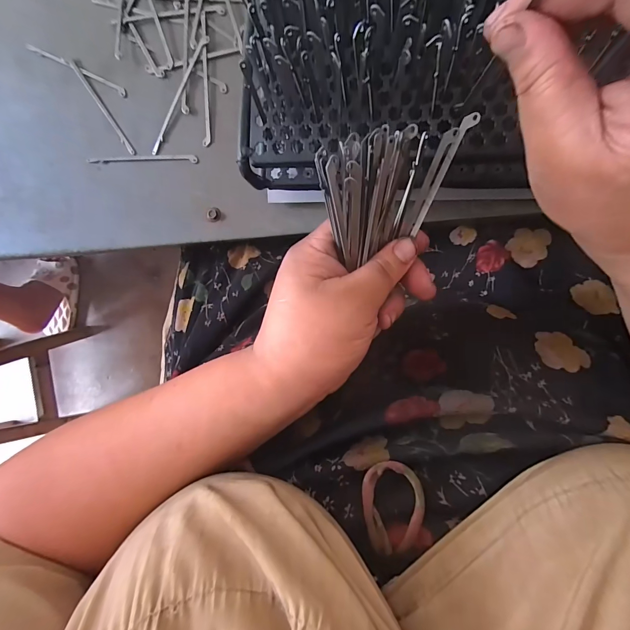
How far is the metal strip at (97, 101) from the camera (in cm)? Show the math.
Edge pixels: (70, 59), (135, 155)
True size: about 11.1 cm
Apparent size = sqrt((135 - 70)^2 + (155 - 59)^2) = 116 px
Focal length: about 330 px
Distance from the camera = focal length * true size / apparent size = 330 * 11.1 / 116 = 31.6 cm
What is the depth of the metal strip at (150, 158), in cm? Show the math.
Edge pixels: (87, 160), (198, 159)
True size: about 10.6 cm
Apparent size = sqrt((198 - 87)^2 + (160 - 159)^2) = 111 px
Distance from the camera = focal length * true size / apparent size = 330 * 10.6 / 111 = 31.5 cm
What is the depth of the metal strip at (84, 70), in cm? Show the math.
Edge pixels: (27, 44), (127, 94)
True size: about 10.8 cm
Apparent size = sqrt((127 - 27)^2 + (94 - 44)^2) = 112 px
Distance from the camera = focal length * true size / apparent size = 330 * 10.8 / 112 = 31.8 cm
